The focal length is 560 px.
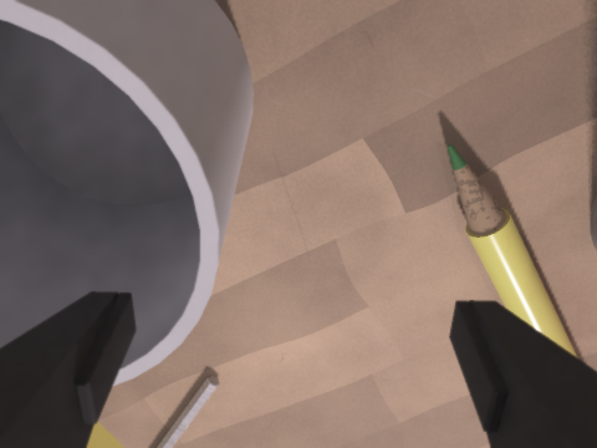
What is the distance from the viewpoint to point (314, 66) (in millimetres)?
156

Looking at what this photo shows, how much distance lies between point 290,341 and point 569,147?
0.113 m

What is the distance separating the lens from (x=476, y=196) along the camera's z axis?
163 millimetres

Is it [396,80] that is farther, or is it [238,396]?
[238,396]

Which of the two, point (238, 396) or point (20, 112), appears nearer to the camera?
point (20, 112)

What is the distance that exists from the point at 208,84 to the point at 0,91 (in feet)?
0.271

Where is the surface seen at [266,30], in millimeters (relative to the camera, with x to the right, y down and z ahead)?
(-9, -52, 151)

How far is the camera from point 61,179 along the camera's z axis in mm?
168

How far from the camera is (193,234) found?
0.137 metres

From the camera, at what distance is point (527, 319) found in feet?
0.597

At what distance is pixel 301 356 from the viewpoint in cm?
20.8

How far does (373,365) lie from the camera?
21.0 cm

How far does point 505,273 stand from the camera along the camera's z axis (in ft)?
0.568

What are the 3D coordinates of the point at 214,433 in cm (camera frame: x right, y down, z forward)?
(-3.4, 8.5, 22.8)

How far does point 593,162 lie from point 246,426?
15.9 cm

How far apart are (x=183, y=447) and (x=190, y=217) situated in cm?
12.5
